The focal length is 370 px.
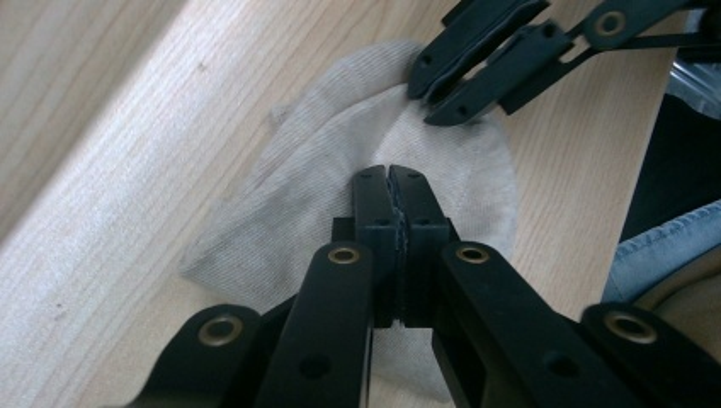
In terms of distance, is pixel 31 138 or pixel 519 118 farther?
pixel 519 118

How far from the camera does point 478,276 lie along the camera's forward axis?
0.07 metres

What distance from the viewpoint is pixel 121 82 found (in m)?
0.11

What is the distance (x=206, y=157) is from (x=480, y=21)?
0.09 meters

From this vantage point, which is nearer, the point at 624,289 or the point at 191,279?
the point at 191,279

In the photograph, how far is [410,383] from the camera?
0.330 ft

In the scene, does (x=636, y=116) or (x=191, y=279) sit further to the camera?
(x=636, y=116)

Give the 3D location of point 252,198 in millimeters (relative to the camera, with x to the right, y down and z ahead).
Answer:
(-28, -2, 95)

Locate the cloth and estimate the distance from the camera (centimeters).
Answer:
(289, 211), 9.9 centimeters

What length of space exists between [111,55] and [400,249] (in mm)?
108

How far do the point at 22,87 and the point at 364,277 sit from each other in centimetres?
11.8

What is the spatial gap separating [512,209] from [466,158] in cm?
2.3

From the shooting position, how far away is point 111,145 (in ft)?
0.36

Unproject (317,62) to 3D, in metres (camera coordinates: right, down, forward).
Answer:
(-0.015, -0.049, 0.126)

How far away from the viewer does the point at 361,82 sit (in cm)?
10.9

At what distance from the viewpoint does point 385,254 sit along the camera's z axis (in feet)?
0.26

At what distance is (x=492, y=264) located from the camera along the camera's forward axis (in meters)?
0.07

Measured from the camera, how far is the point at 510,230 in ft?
0.40
